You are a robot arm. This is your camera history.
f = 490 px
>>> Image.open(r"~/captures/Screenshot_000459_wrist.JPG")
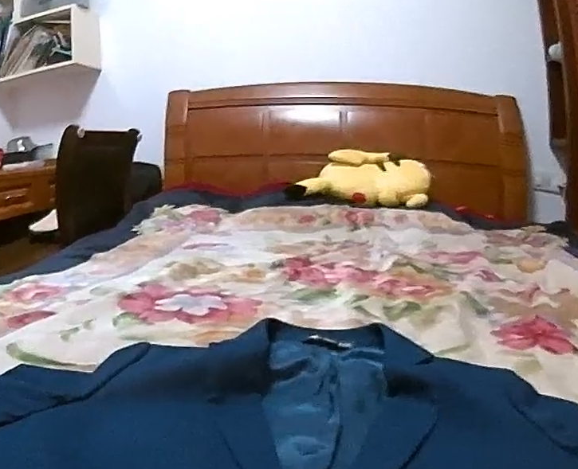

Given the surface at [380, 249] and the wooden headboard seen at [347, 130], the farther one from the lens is the wooden headboard seen at [347, 130].
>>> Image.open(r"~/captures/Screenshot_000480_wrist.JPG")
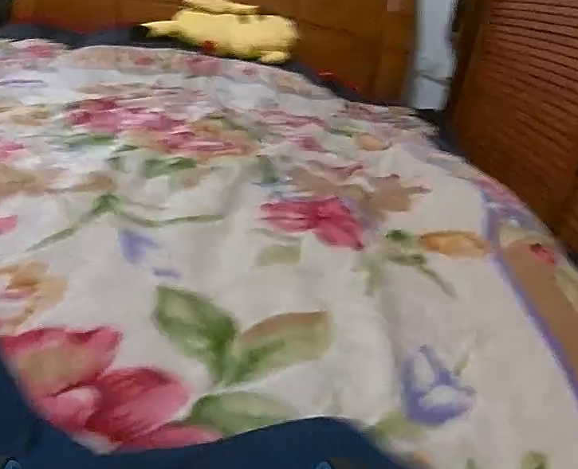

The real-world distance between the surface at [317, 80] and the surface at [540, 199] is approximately 82 cm.
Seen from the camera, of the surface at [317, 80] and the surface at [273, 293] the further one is the surface at [317, 80].
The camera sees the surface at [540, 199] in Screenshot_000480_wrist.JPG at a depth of 104 cm.
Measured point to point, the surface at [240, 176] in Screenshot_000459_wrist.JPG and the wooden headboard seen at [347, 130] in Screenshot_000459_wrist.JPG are 46 cm apart.
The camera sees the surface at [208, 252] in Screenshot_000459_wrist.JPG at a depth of 110 cm.
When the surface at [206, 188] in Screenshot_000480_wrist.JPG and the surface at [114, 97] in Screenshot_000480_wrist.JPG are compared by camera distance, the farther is the surface at [114, 97] in Screenshot_000480_wrist.JPG.
